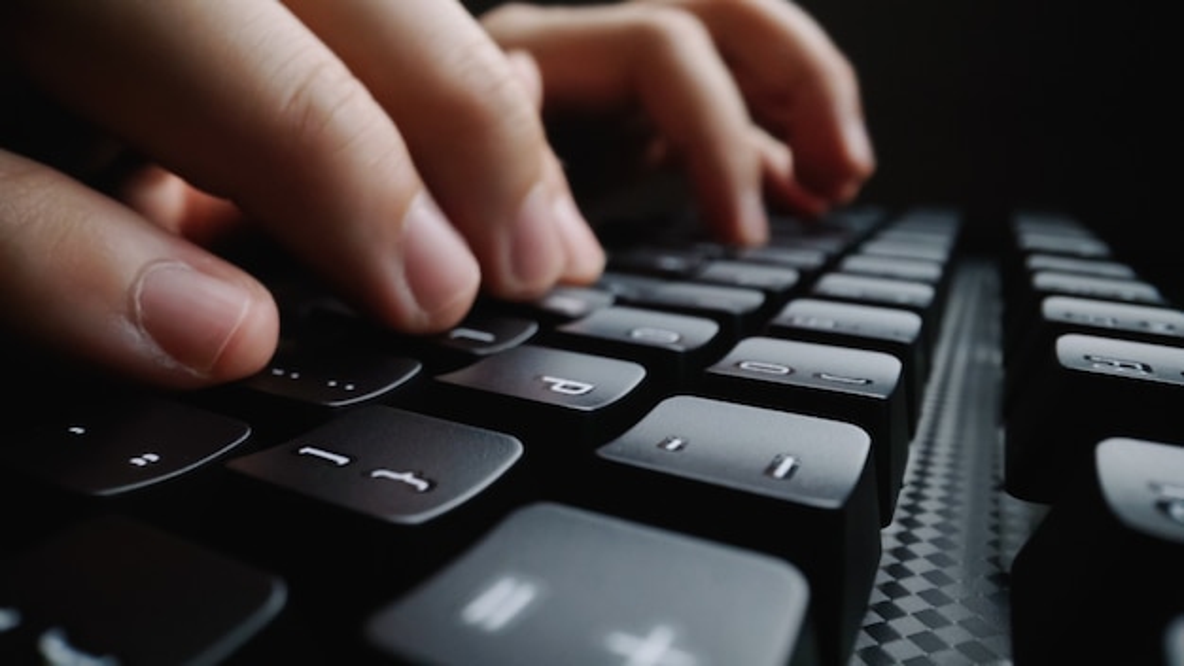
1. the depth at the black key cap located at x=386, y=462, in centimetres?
About 5.8 cm
